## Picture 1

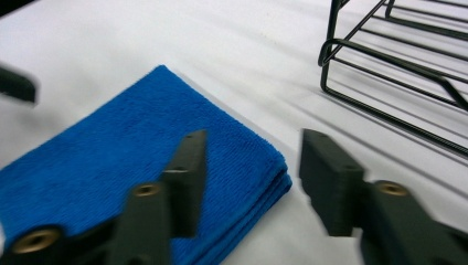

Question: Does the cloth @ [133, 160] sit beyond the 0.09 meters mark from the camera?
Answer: yes

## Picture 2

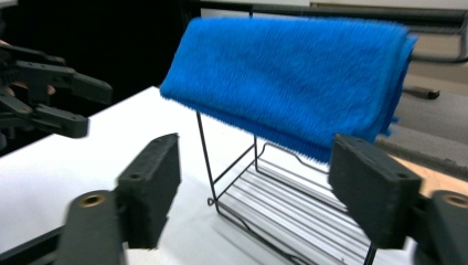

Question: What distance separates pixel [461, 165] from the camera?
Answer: about 1.162 meters

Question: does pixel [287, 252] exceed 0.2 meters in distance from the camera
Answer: yes

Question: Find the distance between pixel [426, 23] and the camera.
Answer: about 0.783 meters

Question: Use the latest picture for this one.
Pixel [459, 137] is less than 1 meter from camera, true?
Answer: no

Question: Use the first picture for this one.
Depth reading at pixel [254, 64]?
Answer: about 0.214 meters

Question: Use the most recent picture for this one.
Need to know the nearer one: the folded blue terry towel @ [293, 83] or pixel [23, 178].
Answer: the folded blue terry towel @ [293, 83]

